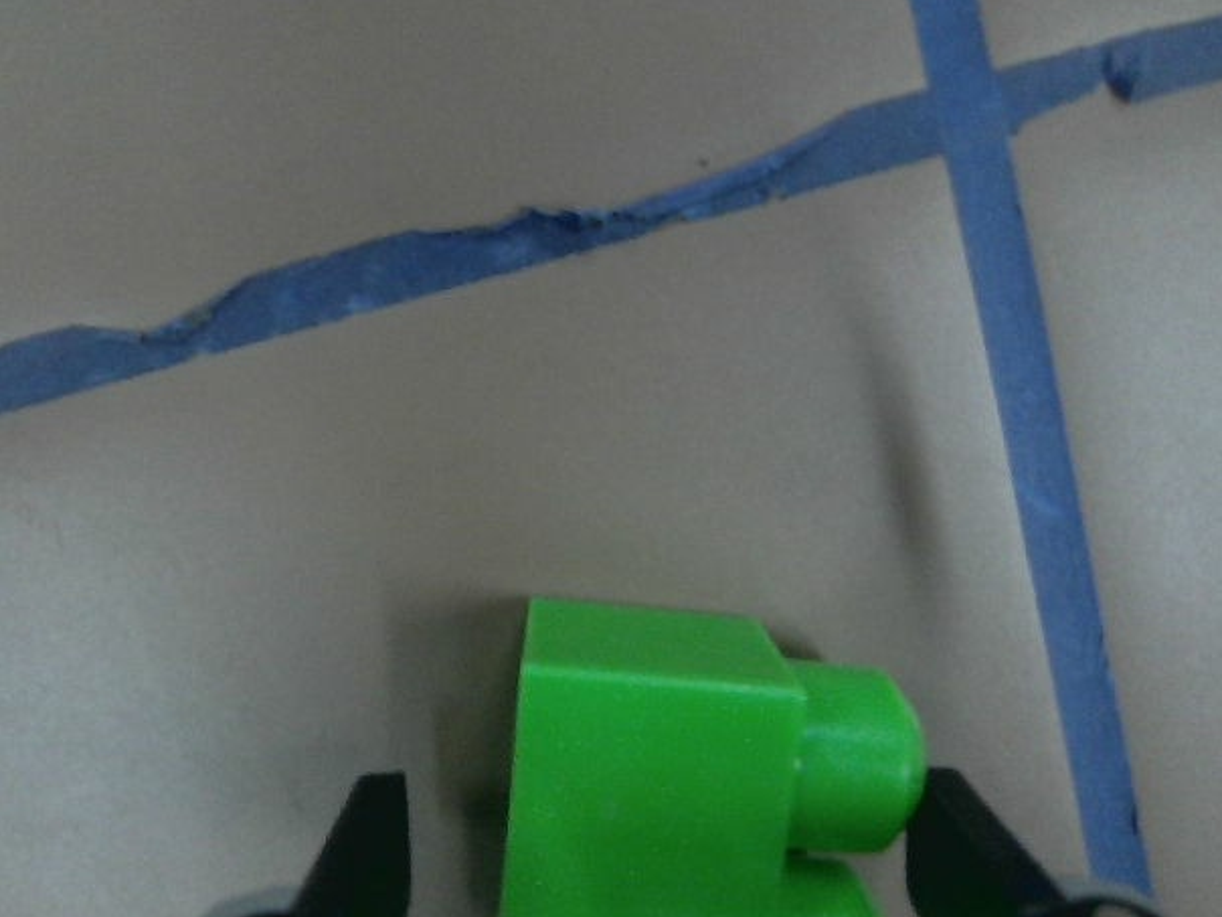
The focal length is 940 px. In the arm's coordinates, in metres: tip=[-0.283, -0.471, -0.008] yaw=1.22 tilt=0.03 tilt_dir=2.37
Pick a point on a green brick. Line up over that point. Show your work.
Green brick: pixel (642, 770)
Where the gripper would land: (653, 802)
Gap right in the image ≈ -0.003 m
Gap up in the image ≈ 0.020 m
Image right, in the arm's axes = (cos(yaw), sin(yaw)) = (cos(1.22), sin(1.22)) = (0.344, 0.939)
Image up, in the arm's axes = (-sin(yaw), cos(yaw)) = (-0.939, 0.344)
Move = gap right × image right + gap up × image up = -0.003 × (0.344, 0.939) + 0.020 × (-0.939, 0.344) = (-0.020, 0.004) m
New position = tip + move = (-0.283, -0.471) + (-0.020, 0.004) = (-0.303, -0.467) m
Length of the move = √((-0.020)² + 0.004²) = 0.02040 m
Lined up before the move (within 0.02 m)? 0.02040 ≥ 0.02, so no
